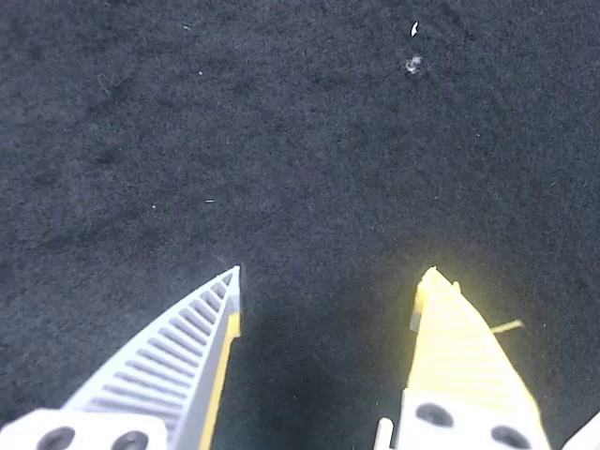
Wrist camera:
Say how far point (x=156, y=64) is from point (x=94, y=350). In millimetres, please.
105 mm
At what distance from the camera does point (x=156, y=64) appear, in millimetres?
163 mm
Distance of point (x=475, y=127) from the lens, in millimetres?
197 mm
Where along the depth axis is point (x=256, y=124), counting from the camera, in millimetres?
170 mm
